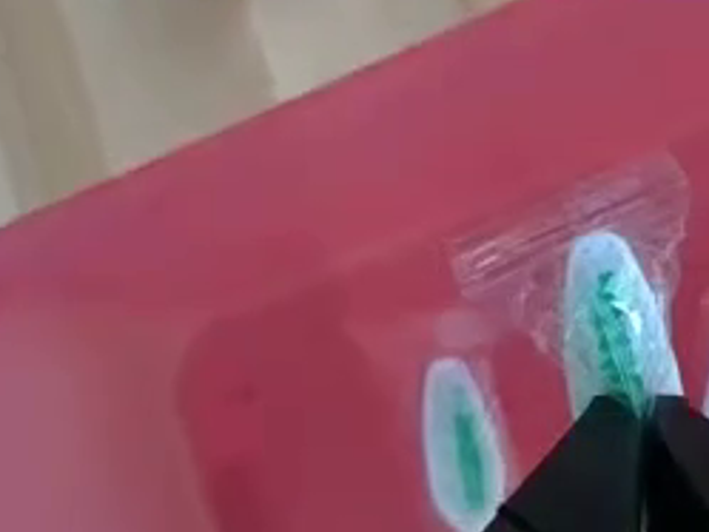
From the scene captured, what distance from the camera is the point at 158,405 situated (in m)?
0.21

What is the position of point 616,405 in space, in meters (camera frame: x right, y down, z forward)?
(0.029, 0.015, 0.098)

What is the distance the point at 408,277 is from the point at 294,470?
0.05 meters

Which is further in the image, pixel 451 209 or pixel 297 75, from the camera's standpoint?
pixel 297 75

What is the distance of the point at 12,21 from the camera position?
0.779ft

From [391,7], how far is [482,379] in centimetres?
7.8

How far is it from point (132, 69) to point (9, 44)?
3.5 centimetres

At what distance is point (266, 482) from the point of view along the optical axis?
0.20 meters

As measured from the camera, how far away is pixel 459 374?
0.591ft

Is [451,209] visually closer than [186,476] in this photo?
Yes

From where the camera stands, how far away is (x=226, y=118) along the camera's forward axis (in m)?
0.21

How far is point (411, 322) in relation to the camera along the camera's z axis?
0.610 ft

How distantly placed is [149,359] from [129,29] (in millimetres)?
74

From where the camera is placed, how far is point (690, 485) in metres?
0.08

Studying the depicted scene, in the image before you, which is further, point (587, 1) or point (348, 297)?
point (348, 297)

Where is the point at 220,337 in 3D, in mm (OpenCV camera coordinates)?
(-26, 15, 204)

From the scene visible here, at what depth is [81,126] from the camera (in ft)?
0.75
